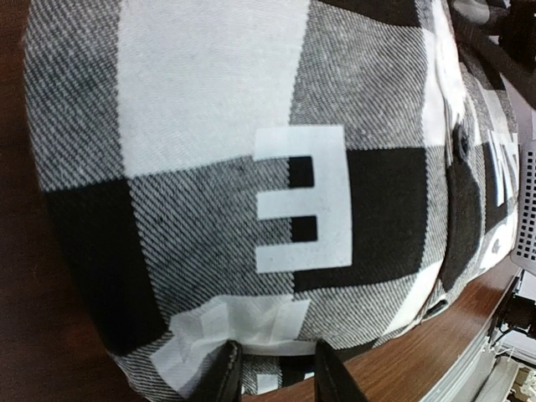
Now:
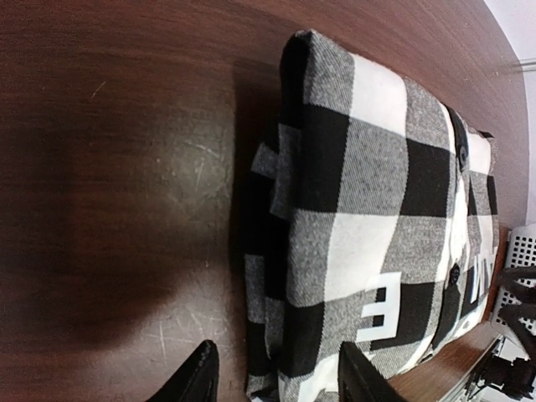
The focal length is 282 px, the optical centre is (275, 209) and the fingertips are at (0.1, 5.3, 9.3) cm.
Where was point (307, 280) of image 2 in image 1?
[52, 119]
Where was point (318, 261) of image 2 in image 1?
[82, 72]
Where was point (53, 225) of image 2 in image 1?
out of view
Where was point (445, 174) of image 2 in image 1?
out of view
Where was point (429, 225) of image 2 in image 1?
[386, 38]
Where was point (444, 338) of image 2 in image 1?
[464, 270]
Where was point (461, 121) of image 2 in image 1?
out of view
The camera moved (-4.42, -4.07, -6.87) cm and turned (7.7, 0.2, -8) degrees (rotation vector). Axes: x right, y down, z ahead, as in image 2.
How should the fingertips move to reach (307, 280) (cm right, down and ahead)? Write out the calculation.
Same point in image 1: (52, 119)
Lens distortion: too large to triangulate
Estimated depth: about 10.4 cm
Right of the camera = (x - centre x) * depth / focal length = (307 - 275) * 10.4 / 282 = 1.2 cm
Down from the camera = (y - centre y) * depth / focal length = (280 - 209) * 10.4 / 282 = 2.6 cm
From the fingertips = (right, down, depth) - fingertips = (1.2, 2.6, 10.4) - (0.1, 5.3, 9.3) = (1.1, -2.7, 1.1) cm
Would the fingertips close on that exact spot? no
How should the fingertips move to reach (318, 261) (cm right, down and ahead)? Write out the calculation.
Same point in image 1: (82, 72)
Lens distortion: too large to triangulate
Estimated depth: about 10.5 cm
Right of the camera = (x - centre x) * depth / focal length = (318 - 275) * 10.5 / 282 = 1.6 cm
Down from the camera = (y - centre y) * depth / focal length = (261 - 209) * 10.5 / 282 = 1.9 cm
From the fingertips = (right, down, depth) - fingertips = (1.6, 1.9, 10.5) - (0.1, 5.3, 9.3) = (1.5, -3.4, 1.2) cm
Would the fingertips close on that exact spot? no
